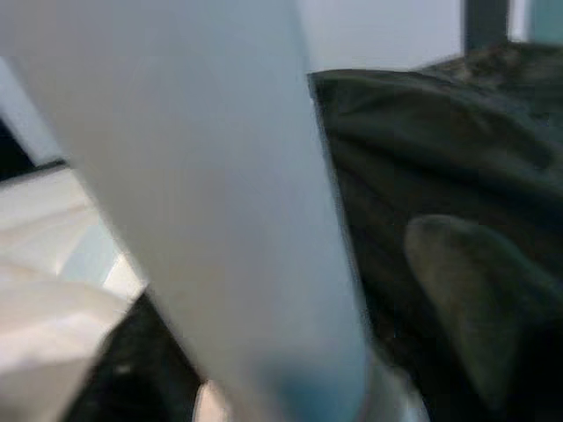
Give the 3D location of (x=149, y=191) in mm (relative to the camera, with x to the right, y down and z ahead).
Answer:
(-20, -2, 53)

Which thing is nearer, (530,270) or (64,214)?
(530,270)

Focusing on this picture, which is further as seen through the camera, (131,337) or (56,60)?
(131,337)

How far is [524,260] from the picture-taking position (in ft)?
0.239

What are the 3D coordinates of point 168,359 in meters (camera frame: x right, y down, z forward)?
(-0.020, 0.026, 0.061)

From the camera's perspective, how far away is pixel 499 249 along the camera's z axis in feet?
0.242

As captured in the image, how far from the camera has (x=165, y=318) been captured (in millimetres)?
63

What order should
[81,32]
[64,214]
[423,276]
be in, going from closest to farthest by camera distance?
[81,32]
[423,276]
[64,214]

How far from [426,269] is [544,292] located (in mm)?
26

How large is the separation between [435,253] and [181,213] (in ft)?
0.199

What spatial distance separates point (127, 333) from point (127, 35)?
0.158 ft

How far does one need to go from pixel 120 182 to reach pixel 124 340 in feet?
0.094

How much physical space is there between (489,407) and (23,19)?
91mm

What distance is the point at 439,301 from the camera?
7.9cm

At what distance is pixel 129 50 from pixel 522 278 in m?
0.074

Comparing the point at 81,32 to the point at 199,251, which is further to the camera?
the point at 199,251

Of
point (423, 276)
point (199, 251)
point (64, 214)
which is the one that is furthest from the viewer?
point (64, 214)

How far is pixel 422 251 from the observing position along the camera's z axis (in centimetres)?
8.9

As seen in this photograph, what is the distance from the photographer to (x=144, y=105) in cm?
4.5

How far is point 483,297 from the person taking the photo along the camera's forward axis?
0.226 ft

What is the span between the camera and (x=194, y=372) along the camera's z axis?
6.5 centimetres

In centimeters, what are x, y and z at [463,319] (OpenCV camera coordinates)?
(3.7, 2.3, 7.2)

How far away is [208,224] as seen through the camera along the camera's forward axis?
0.057 meters
